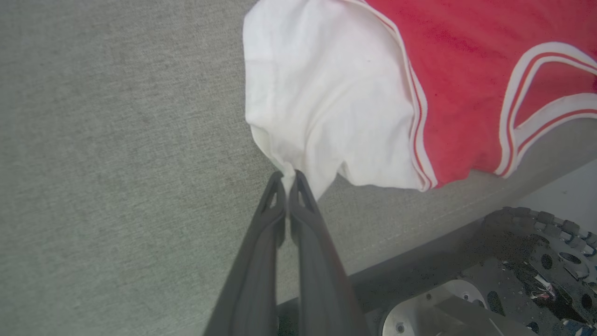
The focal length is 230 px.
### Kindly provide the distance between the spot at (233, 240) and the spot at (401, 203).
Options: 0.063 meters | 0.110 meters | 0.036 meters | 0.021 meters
0.110 meters

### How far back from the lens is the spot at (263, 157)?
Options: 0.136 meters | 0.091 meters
0.136 meters

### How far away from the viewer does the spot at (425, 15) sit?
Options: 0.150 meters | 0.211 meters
0.150 meters

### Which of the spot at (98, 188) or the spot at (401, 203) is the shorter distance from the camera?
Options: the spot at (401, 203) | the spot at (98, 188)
the spot at (98, 188)

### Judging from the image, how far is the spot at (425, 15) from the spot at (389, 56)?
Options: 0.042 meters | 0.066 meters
0.042 meters

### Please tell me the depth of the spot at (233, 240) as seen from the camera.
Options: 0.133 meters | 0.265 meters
0.133 meters

